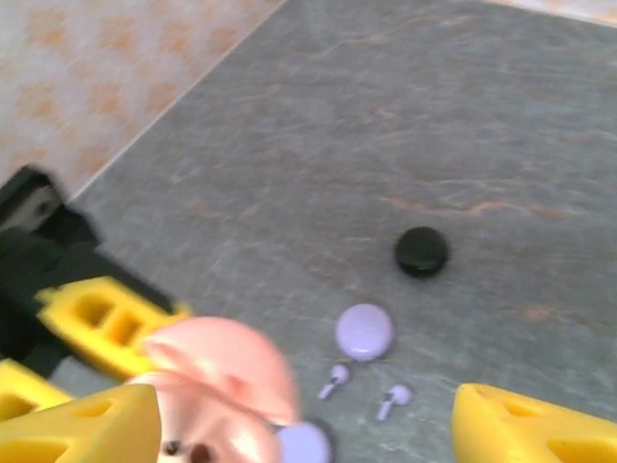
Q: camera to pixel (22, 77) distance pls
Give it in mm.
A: roughly 634 mm
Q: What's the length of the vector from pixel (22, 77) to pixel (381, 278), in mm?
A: roughly 527 mm
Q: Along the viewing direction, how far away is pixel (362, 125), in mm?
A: roughly 580 mm
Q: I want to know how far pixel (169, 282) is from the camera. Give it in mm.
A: roughly 543 mm
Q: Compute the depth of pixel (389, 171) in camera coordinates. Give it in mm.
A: roughly 532 mm
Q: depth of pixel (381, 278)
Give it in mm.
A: roughly 468 mm
